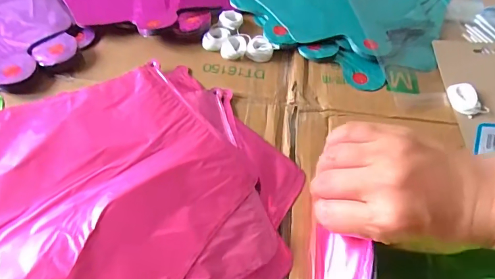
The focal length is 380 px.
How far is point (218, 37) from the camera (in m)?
0.394
